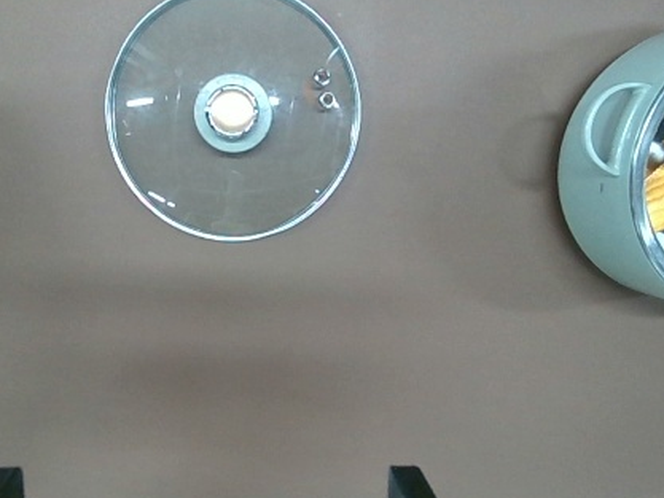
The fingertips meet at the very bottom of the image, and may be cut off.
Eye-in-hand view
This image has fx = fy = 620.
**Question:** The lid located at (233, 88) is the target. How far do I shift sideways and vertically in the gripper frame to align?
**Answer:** 0.003 m left / 0.168 m up.

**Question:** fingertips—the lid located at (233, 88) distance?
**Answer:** Approximately 0.429 m.

